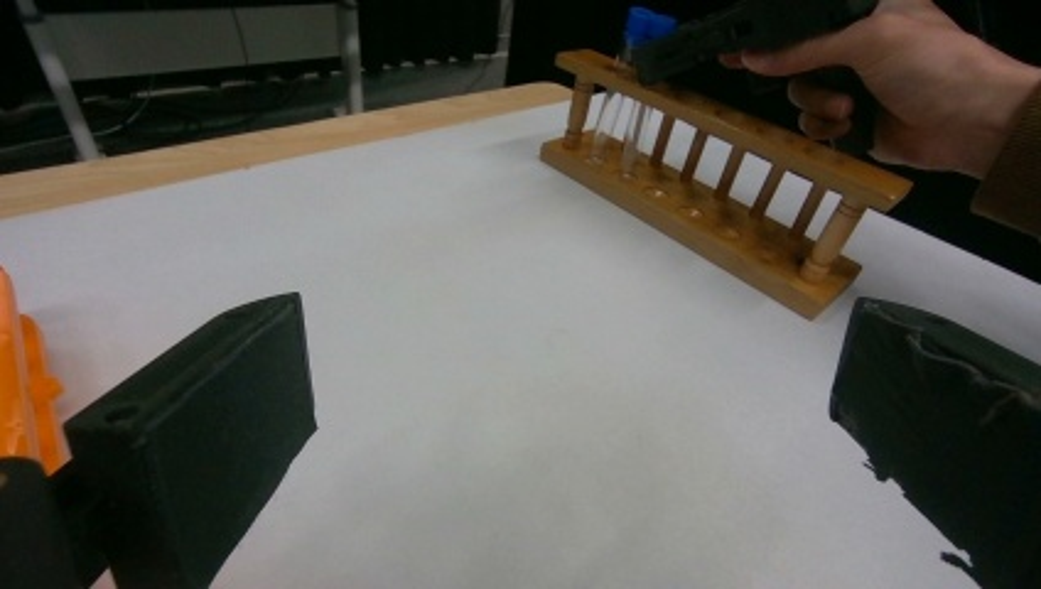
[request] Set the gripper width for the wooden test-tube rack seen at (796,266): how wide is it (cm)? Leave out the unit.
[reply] 8.7
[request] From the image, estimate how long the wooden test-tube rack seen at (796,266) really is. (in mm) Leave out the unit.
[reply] 214
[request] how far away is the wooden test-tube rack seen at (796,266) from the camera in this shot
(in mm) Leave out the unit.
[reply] 339
